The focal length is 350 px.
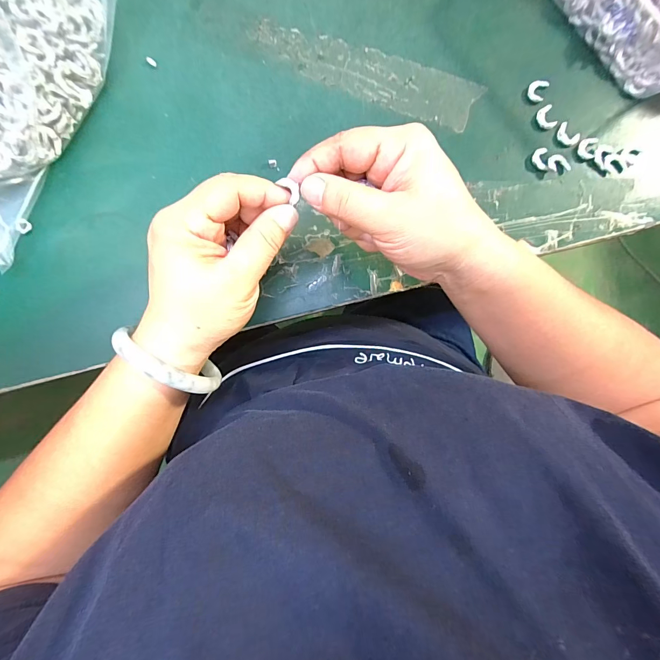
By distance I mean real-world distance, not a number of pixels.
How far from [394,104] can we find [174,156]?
0.18 m

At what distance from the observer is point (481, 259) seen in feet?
0.65

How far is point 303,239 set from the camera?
10.86 inches

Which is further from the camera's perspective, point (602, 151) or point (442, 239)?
point (602, 151)

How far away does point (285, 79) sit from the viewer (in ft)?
0.91

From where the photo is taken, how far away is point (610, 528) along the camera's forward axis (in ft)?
0.41

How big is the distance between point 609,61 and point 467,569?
0.39 metres

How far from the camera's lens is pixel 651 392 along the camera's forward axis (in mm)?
229

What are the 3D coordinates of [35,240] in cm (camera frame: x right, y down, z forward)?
(-22.3, -6.7, 26.5)

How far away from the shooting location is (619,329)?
0.23 m

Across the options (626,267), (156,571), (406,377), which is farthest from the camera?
(626,267)

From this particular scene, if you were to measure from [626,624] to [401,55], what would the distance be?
0.36 metres

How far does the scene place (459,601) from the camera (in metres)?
0.12

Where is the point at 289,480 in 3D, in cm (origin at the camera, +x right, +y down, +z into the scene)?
(-1.8, 6.6, 15.4)

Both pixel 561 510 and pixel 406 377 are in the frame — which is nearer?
pixel 561 510

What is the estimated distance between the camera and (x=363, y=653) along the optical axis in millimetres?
113

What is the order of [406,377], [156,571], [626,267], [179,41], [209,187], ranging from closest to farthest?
[156,571], [209,187], [406,377], [179,41], [626,267]

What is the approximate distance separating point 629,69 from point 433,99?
6.36 inches

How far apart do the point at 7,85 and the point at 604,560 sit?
1.314 feet

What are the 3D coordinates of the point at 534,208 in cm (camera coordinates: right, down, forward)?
(16.8, -10.0, 28.8)

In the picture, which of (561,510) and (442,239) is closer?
(561,510)

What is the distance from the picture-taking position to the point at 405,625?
11.0 centimetres

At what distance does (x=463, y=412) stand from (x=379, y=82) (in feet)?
0.87
